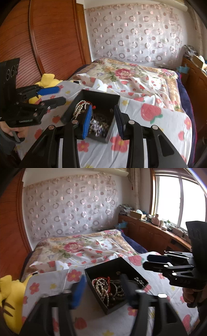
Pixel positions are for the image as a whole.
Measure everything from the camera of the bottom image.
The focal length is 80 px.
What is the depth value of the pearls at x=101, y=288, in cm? 19.5 cm
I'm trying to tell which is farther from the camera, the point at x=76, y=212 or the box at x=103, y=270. The point at x=76, y=212
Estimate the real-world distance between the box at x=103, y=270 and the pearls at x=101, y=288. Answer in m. 0.061 m
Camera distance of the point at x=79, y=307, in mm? 172 mm
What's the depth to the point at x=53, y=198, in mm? 1122 mm
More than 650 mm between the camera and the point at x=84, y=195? Yes
